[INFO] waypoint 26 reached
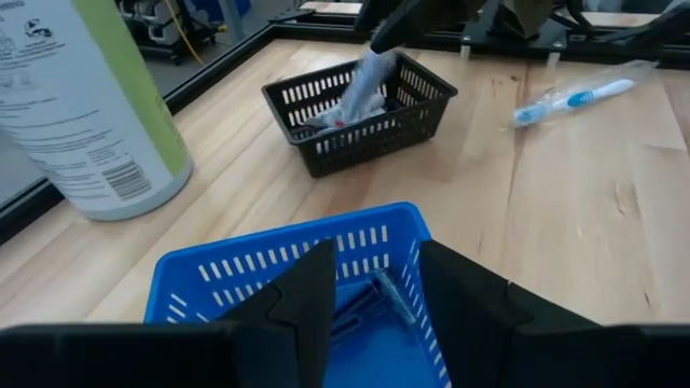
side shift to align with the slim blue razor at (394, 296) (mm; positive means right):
19
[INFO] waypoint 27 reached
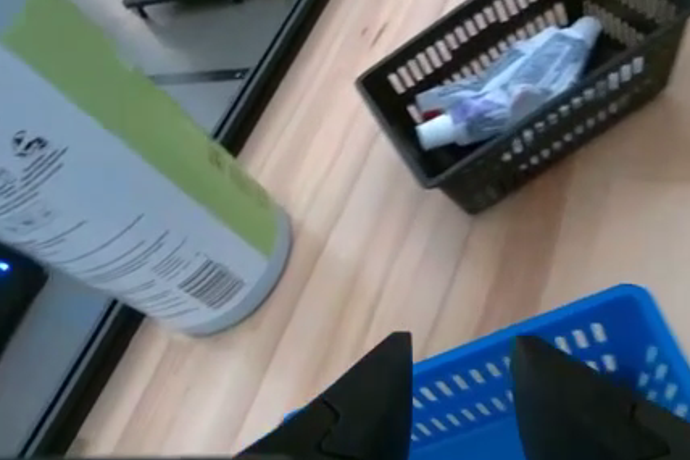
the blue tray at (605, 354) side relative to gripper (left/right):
right
